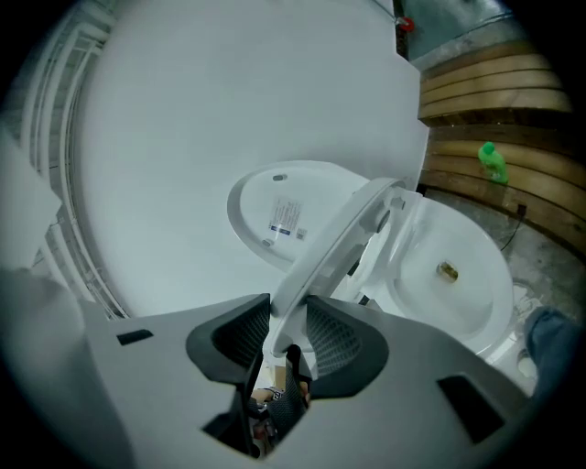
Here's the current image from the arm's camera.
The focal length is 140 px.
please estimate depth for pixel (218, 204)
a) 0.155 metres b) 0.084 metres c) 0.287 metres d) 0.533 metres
d
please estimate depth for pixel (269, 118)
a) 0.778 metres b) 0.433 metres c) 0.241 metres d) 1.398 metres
b
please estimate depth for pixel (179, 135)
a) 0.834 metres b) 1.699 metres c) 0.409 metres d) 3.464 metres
c
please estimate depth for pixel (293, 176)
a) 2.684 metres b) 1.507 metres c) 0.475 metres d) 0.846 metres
c
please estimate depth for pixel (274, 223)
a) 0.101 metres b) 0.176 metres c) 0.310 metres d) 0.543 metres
d
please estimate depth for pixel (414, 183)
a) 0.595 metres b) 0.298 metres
a
